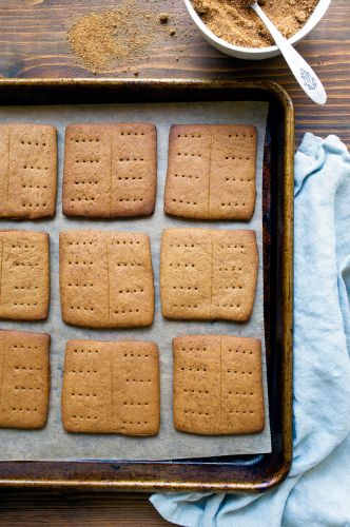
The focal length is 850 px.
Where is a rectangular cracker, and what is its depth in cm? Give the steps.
Position in the image: (217, 385)
Opposite edges: (207, 335), (229, 433)
Size in the image = √((229 − 207)² + (433 − 335)²) = 100 px
Real size ≈ 8.0 cm
Distance from the camera = focal length × real size ÷ size in the image = 850 × 8.0 ÷ 100 = 68.0 cm
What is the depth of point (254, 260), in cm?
68.0
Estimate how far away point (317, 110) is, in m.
0.691
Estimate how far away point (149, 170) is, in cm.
68.5
